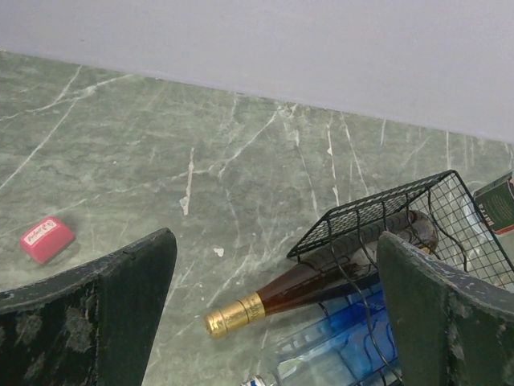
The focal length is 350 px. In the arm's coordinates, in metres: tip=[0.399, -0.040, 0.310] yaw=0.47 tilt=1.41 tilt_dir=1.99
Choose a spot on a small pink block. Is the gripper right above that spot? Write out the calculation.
Small pink block: at (47, 238)
Where the gripper would land: (197, 330)
Error right in the image ≈ -0.165 m
Error up in the image ≈ 0.072 m
Image right, in the arm's axes = (cos(yaw), sin(yaw)) = (cos(0.47), sin(0.47)) = (0.892, 0.453)
Image up, in the arm's axes = (-sin(yaw), cos(yaw)) = (-0.453, 0.892)
Move = error right · image right + error up · image up = -0.165 · (0.892, 0.453) + 0.072 · (-0.453, 0.892) = (-0.180, -0.011) m
New position = tip + move = (0.399, -0.040) + (-0.180, -0.011) = (0.219, -0.051) m
Length of the move = √((-0.180)² + (-0.011)²) = 0.180 m
Lined up (within 0.02 m)? 0.180 ≥ 0.02, so no
